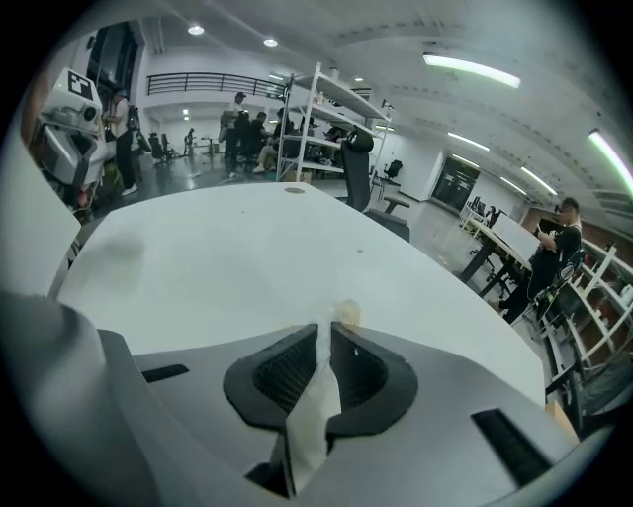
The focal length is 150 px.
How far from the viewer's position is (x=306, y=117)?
56.58 inches

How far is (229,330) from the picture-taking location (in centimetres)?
10.1

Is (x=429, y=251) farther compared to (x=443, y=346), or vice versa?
(x=429, y=251)

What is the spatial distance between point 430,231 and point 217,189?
3.612 m

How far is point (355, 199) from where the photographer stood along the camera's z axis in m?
1.005

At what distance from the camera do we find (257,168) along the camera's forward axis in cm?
259.3

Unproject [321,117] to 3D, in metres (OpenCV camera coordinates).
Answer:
(-0.034, -2.159, 1.894)

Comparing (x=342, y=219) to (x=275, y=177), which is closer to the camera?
(x=342, y=219)

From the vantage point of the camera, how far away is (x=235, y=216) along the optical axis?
0.781 ft

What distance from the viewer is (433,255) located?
6.432ft

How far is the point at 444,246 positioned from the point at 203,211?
329.3 cm

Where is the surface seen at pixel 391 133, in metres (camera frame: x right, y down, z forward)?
(2.690, -4.814, 4.747)

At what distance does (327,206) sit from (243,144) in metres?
3.358

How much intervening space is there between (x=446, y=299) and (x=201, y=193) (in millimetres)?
537

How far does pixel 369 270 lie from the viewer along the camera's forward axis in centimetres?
19.2

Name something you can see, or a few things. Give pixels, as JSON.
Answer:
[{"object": "white tissue", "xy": [318, 396]}]

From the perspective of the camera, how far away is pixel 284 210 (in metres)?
0.287

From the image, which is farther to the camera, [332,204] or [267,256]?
[332,204]
